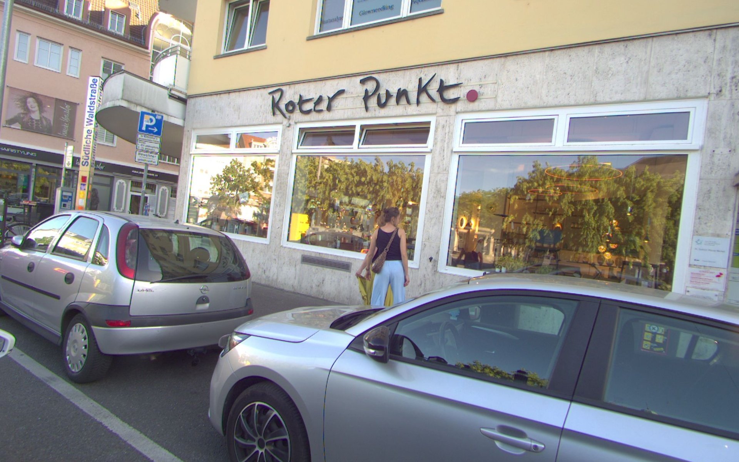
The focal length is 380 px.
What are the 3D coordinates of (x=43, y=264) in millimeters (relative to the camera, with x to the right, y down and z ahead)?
(-3173, 216, 3675)

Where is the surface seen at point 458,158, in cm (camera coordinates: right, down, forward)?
(147, -133, 635)

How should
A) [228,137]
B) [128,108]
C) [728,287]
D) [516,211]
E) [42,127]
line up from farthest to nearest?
[42,127] > [516,211] > [228,137] > [128,108] > [728,287]

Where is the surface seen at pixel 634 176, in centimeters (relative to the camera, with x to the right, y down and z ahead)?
(771, -183, 1113)

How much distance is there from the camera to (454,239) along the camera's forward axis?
21.7 ft

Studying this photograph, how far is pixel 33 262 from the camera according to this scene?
383 cm

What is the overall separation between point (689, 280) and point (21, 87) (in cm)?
2959

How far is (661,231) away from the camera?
763 centimetres

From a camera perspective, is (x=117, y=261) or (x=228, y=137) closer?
(x=117, y=261)

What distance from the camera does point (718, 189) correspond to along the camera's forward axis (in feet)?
15.2

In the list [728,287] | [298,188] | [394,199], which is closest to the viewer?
[728,287]

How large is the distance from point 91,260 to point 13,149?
25024mm

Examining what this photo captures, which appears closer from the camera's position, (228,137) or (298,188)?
(298,188)

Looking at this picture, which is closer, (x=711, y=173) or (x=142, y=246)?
(x=142, y=246)

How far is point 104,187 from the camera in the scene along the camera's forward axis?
937 inches

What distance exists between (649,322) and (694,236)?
14.2 feet

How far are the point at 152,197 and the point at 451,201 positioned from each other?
24815 mm

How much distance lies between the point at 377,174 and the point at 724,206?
509 inches

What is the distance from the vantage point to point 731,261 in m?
4.56

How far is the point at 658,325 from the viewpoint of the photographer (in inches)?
61.5

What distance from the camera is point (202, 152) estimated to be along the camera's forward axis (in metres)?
9.76

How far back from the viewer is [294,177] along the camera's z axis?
817 cm

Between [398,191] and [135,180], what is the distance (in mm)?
20335
